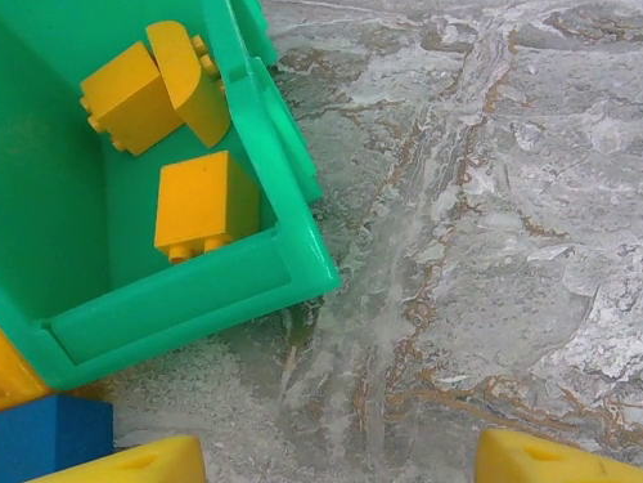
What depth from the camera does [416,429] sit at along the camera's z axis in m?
0.173

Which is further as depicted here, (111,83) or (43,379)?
(111,83)

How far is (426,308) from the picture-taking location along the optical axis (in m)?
0.190

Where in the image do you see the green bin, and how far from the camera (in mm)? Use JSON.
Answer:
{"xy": [295, 267], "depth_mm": 173}

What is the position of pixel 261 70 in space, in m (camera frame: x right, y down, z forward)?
(-0.019, -0.055, 0.167)

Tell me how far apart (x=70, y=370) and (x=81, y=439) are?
0.100 ft

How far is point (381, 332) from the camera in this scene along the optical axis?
0.192 metres

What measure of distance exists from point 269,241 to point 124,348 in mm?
69

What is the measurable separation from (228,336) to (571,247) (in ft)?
0.462

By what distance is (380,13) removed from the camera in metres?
0.262

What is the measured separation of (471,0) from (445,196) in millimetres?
107

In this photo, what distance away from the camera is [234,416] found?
0.648ft

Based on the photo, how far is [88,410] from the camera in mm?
204

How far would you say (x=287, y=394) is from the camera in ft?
0.637

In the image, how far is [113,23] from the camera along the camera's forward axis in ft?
0.835

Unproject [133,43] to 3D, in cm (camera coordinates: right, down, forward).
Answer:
(-9.6, -10.1, 26.4)

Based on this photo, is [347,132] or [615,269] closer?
[615,269]

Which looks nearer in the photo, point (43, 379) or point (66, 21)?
point (43, 379)
